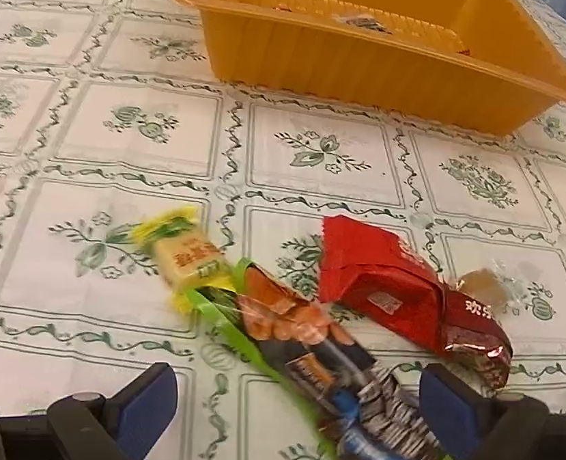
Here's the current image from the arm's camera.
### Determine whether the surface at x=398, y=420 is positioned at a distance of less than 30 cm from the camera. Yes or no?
yes

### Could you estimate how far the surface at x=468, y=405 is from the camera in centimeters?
Looks like 10.2 cm.

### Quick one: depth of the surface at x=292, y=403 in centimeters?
Its depth is about 17.8 cm.

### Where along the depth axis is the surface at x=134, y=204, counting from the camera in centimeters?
Close to 22.6 cm.

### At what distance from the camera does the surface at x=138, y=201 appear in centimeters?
Somewhere near 22.8 cm.

